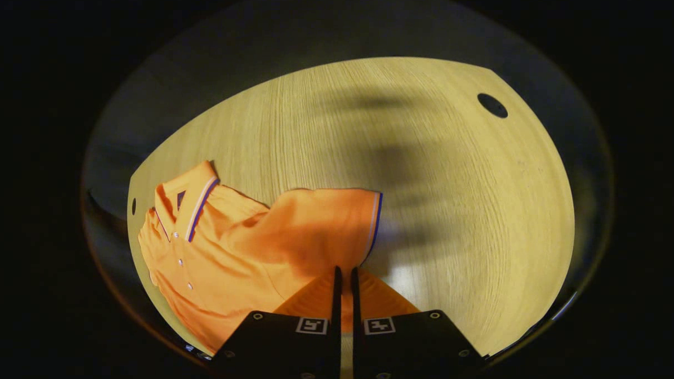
Q: At what distance from the camera does the striped collar appear? Report lengths in mm.
A: 175 mm
Q: how about the orange polo shirt at 219,259, is it farther than 100 mm from the camera
A: yep
Q: The wooden table at 459,214 is how far from the camera? Report lengths in mm.
A: 128 mm
Q: At what distance from the camera does the spot at pixel 468,131 appear? Report lengths in mm.
A: 148 mm
Q: Please verify whether the lens is less than 100 mm from the spot at pixel 271,202.
A: nope
